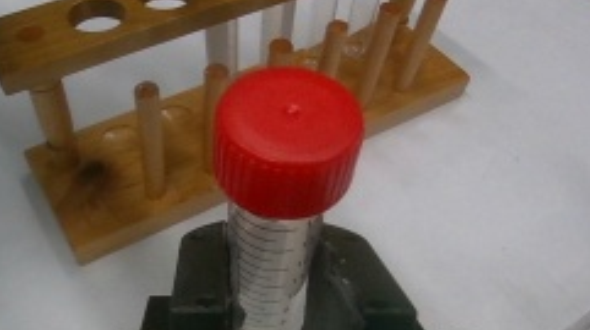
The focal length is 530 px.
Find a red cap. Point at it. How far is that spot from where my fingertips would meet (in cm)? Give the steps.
Where the fingertips would meet: at (259, 272), depth ≈ 11.2 cm
Red cap: at (287, 116), depth ≈ 5.9 cm
Ahead = object depth − fingertip depth = 5.9 − 11.2 = -5.3 cm
Right of the fingertips ≈ -0.1 cm
Down from the fingertips ≈ -2.0 cm
Total distance = √(ahead² + right² + down²) = √((-5.3)² + (-0.1)² + (-2.0)²) = 5.7 cm
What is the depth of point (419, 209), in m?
0.264
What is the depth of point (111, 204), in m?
0.243
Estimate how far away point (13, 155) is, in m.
0.281
